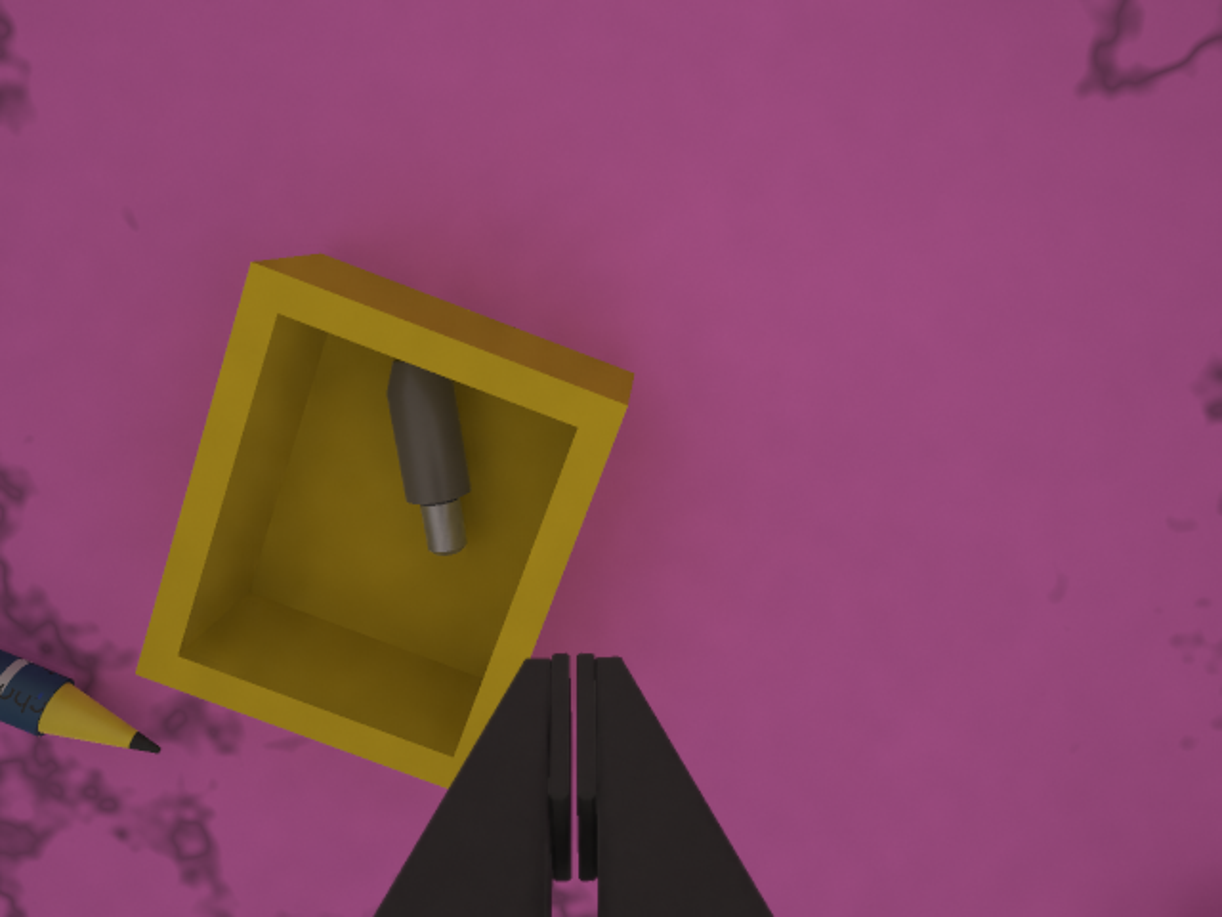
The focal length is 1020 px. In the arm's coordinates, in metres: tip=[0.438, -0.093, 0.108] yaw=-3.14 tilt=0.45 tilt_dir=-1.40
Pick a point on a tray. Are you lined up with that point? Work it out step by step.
Tray: pixel (335, 535)
Spot straight below the gripper: (620, 460)
Offset right in the picture ~ -0.070 m
Offset up in the picture ~ -0.019 m
Picture right, in the arm's axes = (cos(yaw), sin(yaw)) = (cos(-3.14), sin(-3.14)) = (-1.000, -0.002)
Picture up, in the arm's axes = (-sin(yaw), cos(yaw)) = (0.002, -1.000)
Move = offset right * picture right + offset up * picture up = -0.070 * (-1.000, -0.002) + (-0.019) * (0.002, -1.000) = (0.070, 0.019) m
Target = tip + move = (0.438, -0.093) + (0.070, 0.019) = (0.508, -0.074) m
Length of the move = sqrt(0.070**2 + 0.019**2) = 0.073 m
Lined up (within 0.02 m)? 0.073 >= 0.02, so no
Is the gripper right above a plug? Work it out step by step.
Plug: pixel (430, 451)
Spot straight below the gripper: (620, 460)
Offset right in the picture ~ -0.041 m
Offset up in the picture ~ 0.006 m
Picture right, in the arm's axes = (cos(yaw), sin(yaw)) = (cos(-3.14), sin(-3.14)) = (-1.000, -0.002)
Picture up, in the arm's axes = (-sin(yaw), cos(yaw)) = (0.002, -1.000)
Move = offset right * picture right + offset up * picture up = -0.041 * (-1.000, -0.002) + 0.006 * (0.002, -1.000) = (0.041, -0.006) m
Target = tip + move = (0.438, -0.093) + (0.041, -0.006) = (0.479, -0.099) m
Length of the move = sqrt(0.041**2 + (-0.006)**2) = 0.041 m
Lined up (within 0.02 m)? 0.041 >= 0.02, so no
